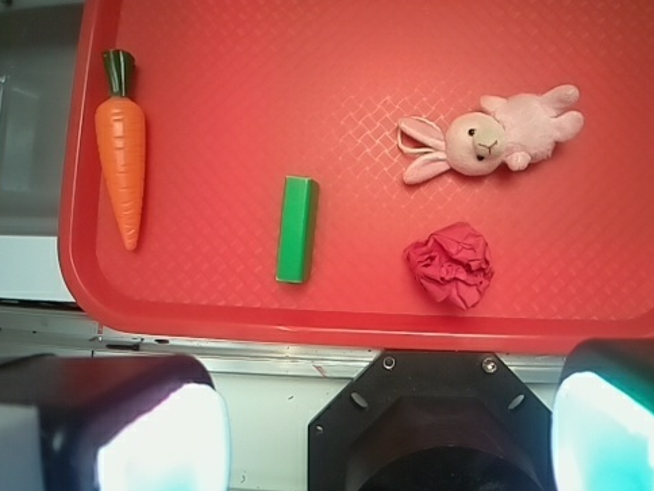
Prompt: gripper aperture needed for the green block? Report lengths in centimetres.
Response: 2.0

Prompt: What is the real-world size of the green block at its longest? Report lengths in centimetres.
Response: 6.3

